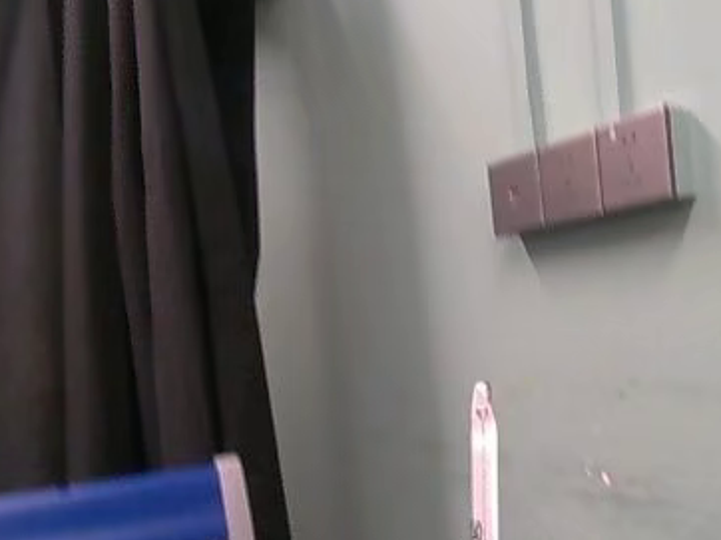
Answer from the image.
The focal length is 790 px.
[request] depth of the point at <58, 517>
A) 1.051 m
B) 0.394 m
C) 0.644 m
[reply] C
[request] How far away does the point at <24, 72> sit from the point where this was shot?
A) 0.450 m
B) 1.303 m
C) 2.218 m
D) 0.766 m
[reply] B
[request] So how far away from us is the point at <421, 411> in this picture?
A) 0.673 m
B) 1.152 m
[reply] B
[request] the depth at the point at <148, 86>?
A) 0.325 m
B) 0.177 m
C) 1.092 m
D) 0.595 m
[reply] C
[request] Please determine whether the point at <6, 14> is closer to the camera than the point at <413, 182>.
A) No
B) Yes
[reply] A
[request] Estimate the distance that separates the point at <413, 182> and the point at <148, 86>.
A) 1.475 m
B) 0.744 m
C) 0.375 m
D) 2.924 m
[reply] C
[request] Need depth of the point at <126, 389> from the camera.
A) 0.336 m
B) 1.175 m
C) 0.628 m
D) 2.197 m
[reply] B
